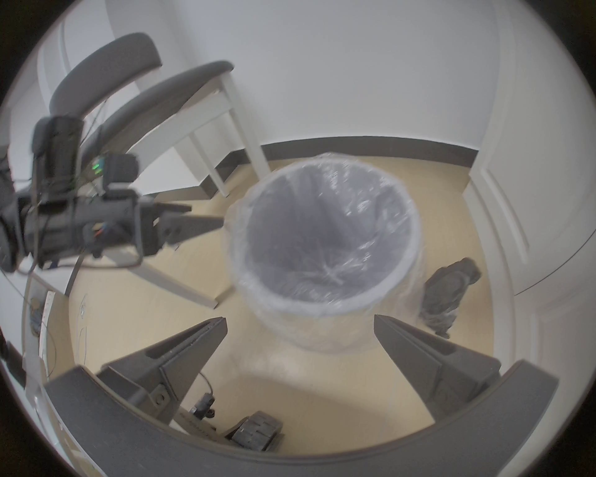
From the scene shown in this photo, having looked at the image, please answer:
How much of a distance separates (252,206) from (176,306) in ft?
1.569

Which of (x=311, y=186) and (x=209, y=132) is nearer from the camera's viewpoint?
(x=311, y=186)

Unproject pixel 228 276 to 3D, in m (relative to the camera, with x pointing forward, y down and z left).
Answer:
(0.454, 0.113, 0.210)

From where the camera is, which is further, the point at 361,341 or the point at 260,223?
the point at 361,341

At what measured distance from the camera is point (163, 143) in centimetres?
17.6

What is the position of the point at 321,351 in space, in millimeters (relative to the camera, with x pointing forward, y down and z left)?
(293, 234, -49)

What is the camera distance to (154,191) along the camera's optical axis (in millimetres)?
830

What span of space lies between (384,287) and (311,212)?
0.652 feet

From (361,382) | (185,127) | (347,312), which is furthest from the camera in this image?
(361,382)

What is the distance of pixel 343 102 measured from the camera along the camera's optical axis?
47.5 cm

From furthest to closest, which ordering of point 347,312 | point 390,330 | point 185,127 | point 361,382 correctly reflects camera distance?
point 361,382 → point 185,127 → point 347,312 → point 390,330

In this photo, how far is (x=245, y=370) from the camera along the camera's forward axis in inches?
11.65

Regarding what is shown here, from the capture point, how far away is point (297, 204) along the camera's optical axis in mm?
277

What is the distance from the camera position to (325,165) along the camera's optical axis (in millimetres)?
251

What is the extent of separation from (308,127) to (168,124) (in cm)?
57.8

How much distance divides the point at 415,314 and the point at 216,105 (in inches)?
22.15

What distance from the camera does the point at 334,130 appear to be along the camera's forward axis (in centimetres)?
58.2

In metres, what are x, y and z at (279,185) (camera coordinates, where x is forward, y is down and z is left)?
(0.248, -0.085, 0.030)

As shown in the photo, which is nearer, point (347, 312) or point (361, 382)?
point (347, 312)

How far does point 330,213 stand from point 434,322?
0.889 feet

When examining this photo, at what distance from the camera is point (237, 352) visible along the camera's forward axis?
0.324 meters

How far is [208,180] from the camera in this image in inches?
27.10

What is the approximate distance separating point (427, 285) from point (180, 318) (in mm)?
638
